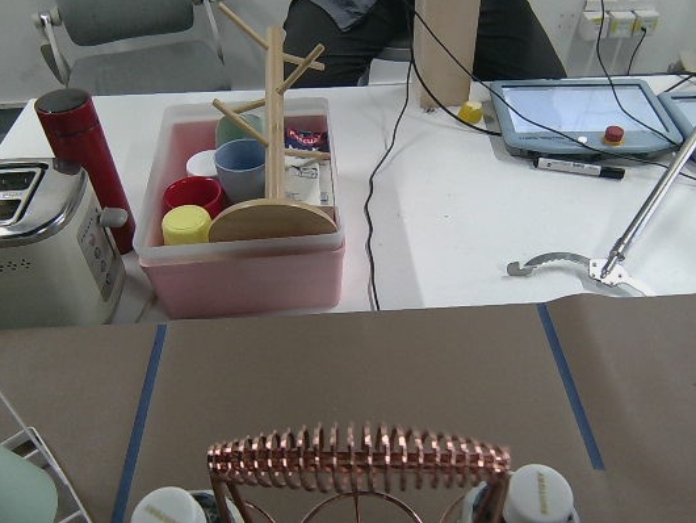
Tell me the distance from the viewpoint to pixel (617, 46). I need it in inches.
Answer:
Looks like 97.1 inches.
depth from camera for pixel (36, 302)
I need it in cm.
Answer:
68.2 centimeters, roughly.
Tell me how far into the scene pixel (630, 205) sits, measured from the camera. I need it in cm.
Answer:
I'd say 92.5 centimeters.
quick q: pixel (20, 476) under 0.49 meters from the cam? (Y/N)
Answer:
Y.
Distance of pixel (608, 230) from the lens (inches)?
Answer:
Maybe 34.9 inches.
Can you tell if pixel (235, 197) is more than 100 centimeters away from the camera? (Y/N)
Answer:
N.
